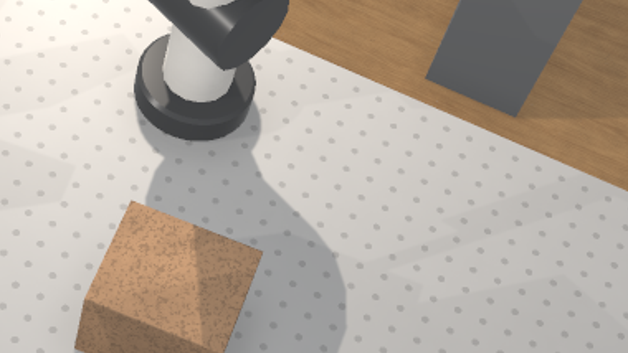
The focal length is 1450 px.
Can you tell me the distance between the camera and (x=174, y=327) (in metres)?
1.215

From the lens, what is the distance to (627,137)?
8.245ft

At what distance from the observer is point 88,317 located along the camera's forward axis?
1.232m

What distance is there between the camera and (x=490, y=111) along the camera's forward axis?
2.479 meters

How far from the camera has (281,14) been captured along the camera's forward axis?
1363 mm

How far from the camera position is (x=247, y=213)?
140.8cm

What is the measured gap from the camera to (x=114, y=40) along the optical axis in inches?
58.82

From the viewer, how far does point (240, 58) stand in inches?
53.75

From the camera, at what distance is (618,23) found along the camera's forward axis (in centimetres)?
266.4
